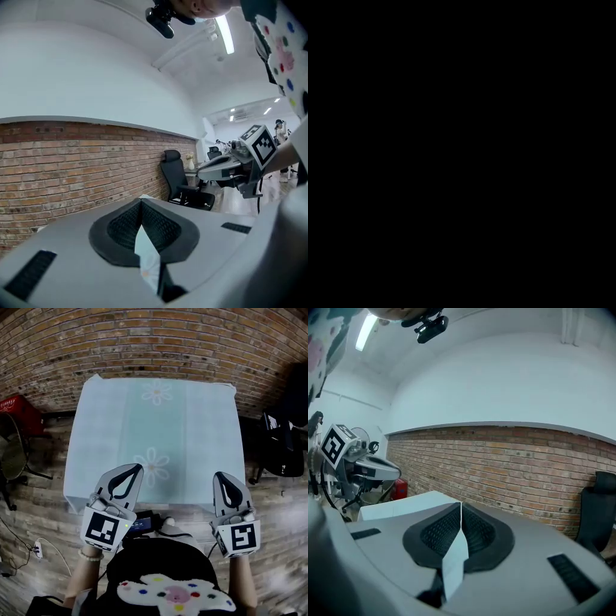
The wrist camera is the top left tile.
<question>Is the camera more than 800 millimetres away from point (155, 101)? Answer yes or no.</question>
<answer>Yes.</answer>
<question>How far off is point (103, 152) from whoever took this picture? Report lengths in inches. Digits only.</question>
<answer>29.1</answer>
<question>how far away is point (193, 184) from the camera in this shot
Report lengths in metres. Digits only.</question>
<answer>2.345</answer>
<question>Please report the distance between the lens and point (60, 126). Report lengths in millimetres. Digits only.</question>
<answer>476</answer>
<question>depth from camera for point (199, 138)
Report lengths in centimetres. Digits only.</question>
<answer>264.8</answer>
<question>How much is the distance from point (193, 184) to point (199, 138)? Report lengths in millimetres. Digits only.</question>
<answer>1349</answer>
